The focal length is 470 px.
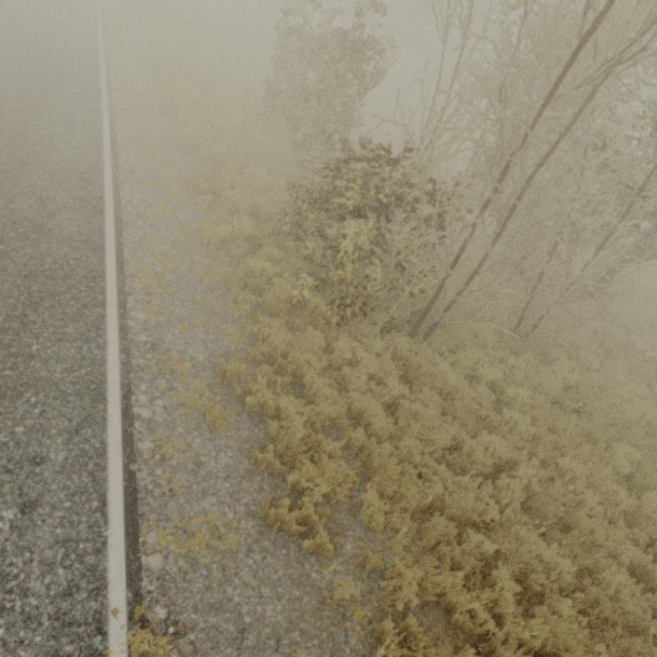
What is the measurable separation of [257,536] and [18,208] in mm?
7182

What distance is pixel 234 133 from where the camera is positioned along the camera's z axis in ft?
47.7

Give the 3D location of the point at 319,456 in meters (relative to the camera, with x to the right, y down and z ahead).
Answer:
(-0.16, 1.86, 6.88)

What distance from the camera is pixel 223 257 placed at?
32.5 feet

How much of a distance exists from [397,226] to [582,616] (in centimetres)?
645

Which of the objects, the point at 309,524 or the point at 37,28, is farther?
the point at 37,28

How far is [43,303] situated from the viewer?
22.5ft

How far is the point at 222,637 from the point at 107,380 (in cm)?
351

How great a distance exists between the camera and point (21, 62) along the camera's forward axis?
1303cm

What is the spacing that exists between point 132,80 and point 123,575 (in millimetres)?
16177

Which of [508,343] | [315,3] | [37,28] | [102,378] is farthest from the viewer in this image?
[37,28]

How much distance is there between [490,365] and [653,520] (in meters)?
3.84

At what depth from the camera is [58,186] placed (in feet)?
30.3

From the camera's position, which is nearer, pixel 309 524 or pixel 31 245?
pixel 309 524

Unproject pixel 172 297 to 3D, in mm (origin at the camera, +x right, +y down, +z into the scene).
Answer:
(-2874, -566, 8399)

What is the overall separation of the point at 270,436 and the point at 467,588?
3361mm

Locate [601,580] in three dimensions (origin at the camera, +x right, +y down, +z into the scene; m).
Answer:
(3.83, 3.57, 7.05)

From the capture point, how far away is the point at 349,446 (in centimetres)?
747

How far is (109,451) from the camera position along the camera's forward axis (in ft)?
18.5

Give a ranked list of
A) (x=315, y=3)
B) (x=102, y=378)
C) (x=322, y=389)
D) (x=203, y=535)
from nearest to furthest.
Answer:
(x=203, y=535)
(x=102, y=378)
(x=322, y=389)
(x=315, y=3)

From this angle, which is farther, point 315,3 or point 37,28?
point 37,28

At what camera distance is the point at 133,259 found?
8.74 m

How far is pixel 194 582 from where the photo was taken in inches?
201
